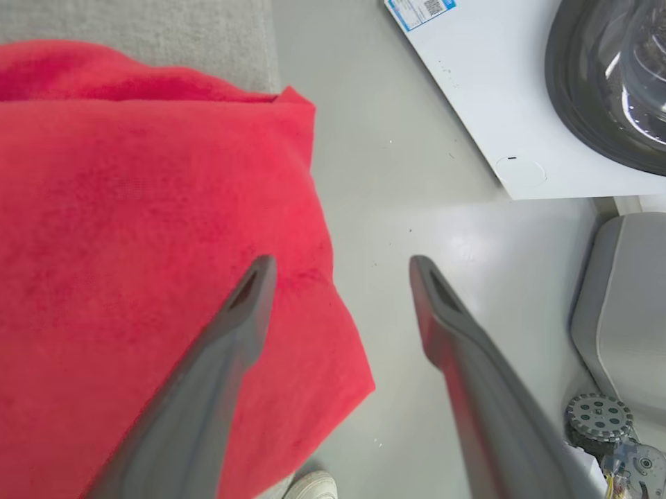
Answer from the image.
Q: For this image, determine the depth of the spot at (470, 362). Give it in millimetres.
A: Maybe 71 millimetres.
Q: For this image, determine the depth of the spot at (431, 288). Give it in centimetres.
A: Roughly 8.9 centimetres from the viewpoint.
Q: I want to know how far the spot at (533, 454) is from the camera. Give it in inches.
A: Approximately 2.2 inches.
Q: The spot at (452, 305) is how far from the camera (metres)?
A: Approximately 0.084 metres.
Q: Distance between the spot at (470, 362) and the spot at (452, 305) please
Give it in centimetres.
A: Roughly 1.6 centimetres.
